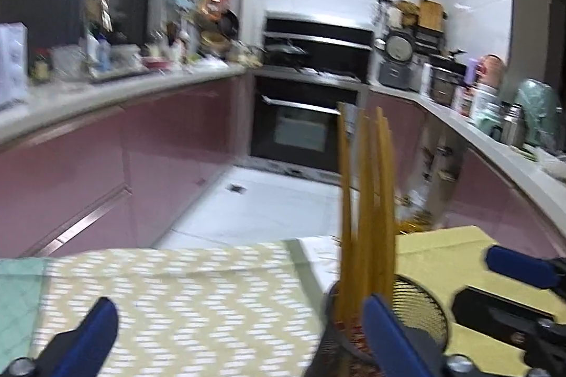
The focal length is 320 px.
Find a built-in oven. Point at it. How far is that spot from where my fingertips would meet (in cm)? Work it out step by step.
Where the fingertips would meet: at (238, 293), depth ≈ 13.1 cm
Built-in oven: at (296, 115), depth ≈ 224.7 cm
Ahead = object depth − fingertip depth = 224.7 − 13.1 = 211.6 cm
Right of the fingertips ≈ 41.2 cm
Down from the fingertips ≈ -71.1 cm
Straight-line distance = √(ahead² + right² + down²) = √(211.6² + 41.2² + (-71.1)²) = 227.0 cm
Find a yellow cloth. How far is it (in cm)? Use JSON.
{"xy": [444, 259], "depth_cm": 38.5}
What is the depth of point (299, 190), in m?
2.239
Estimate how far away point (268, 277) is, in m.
0.342
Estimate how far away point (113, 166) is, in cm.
106.5
